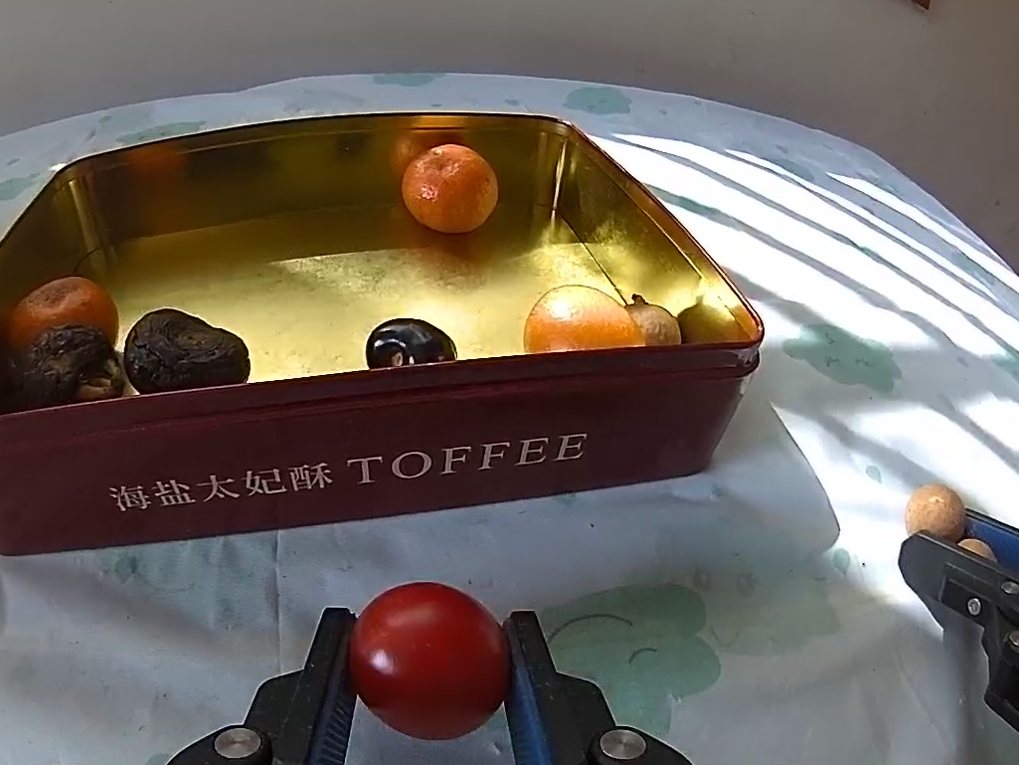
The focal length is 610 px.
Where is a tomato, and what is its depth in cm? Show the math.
Location: (431, 667)
Endpoints: (349, 661), (508, 661)
Span in the image = 508 - 349 = 159 px
Real span ≈ 2.8 cm
Distance from the camera = focal length × real span / span in the image = 610 × 2.8 / 159 = 10.7 cm
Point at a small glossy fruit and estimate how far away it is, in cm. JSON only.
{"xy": [575, 316], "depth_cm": 17.6}
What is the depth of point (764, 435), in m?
0.190
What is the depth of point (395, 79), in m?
0.424
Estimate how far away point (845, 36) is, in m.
0.490
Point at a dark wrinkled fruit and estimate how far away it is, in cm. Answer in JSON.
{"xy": [172, 348], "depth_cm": 16.3}
